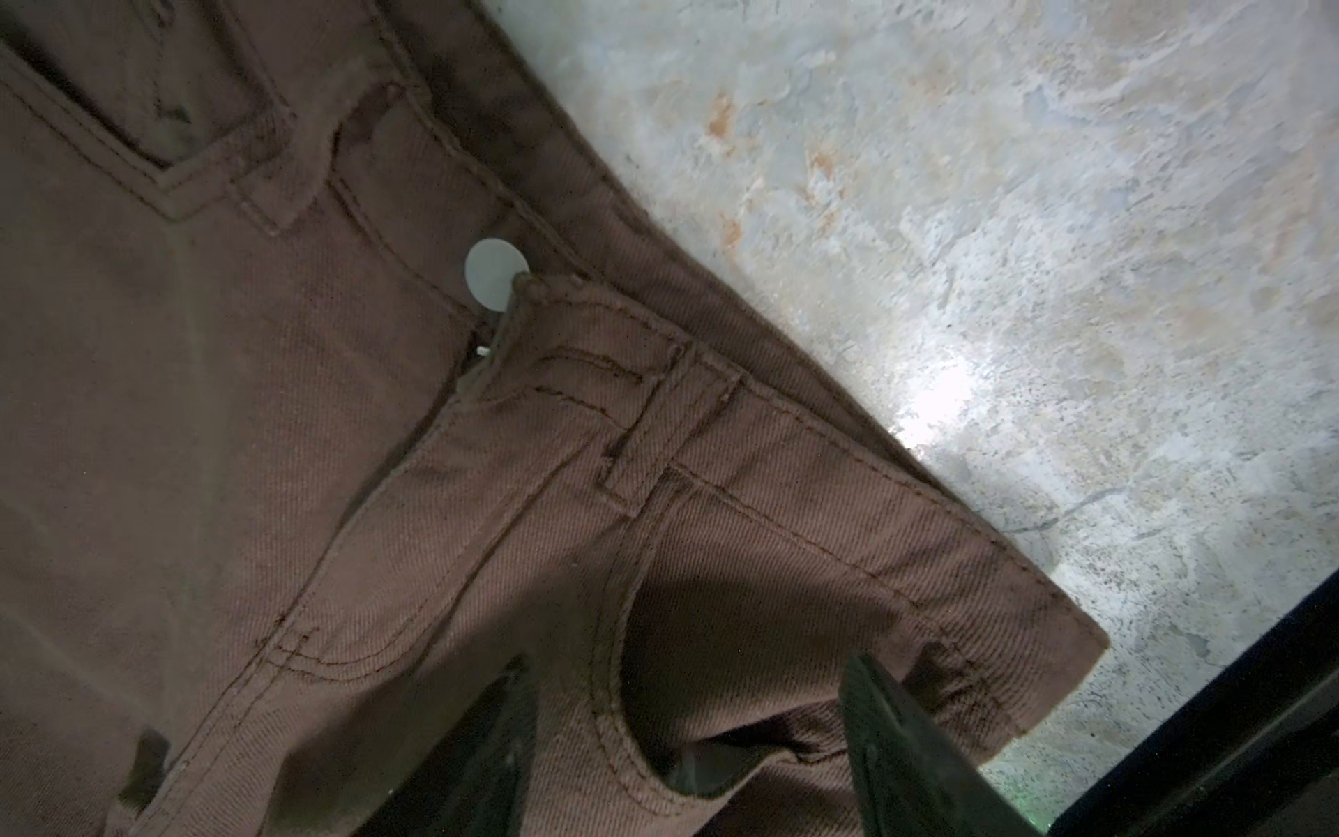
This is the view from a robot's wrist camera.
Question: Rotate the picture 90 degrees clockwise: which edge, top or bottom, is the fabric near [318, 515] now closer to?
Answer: Top

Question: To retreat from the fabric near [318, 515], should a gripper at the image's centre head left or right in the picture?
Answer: Right

